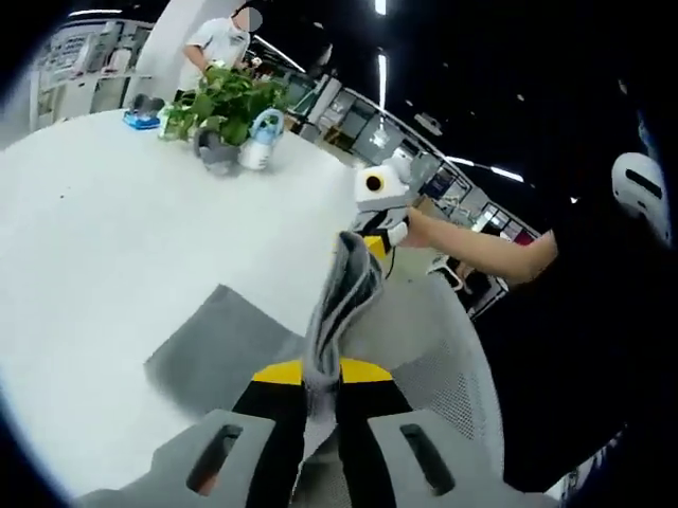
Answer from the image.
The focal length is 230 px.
what depth is the grey towel at 341,307 at
Use mm. Digits only.
Answer: 131
does the potted plant at 222,101 sit closer to the lens than the point at 390,168 does
Answer: No
which one closer to camera, the point at 297,115 or the blue cap at 260,138?
Answer: blue cap at 260,138
Which of these two is further from the camera: the point at 314,290, the point at 395,139?
Answer: point at 395,139
For the log: distance between the potted plant at 222,101 and the blue cap at 260,138 (mm)? Digits only.
Answer: 171
